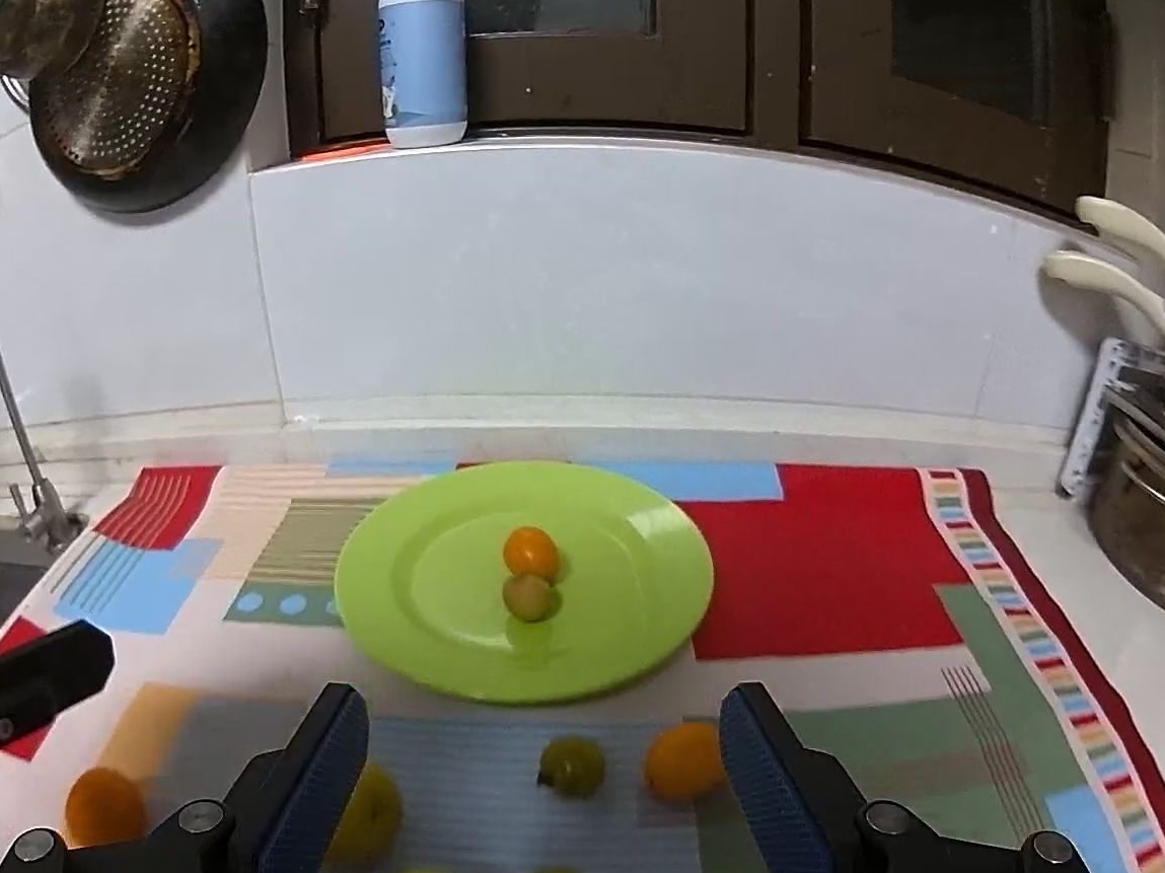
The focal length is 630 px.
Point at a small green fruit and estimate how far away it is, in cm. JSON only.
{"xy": [530, 597], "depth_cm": 33.3}
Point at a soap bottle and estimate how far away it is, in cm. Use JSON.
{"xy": [422, 43], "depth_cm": 32.1}
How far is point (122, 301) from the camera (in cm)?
41.4
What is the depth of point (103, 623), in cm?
33.4
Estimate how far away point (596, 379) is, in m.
0.453
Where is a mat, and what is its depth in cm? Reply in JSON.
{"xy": [838, 595], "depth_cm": 35.4}
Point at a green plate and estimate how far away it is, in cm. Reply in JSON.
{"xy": [635, 646], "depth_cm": 30.7}
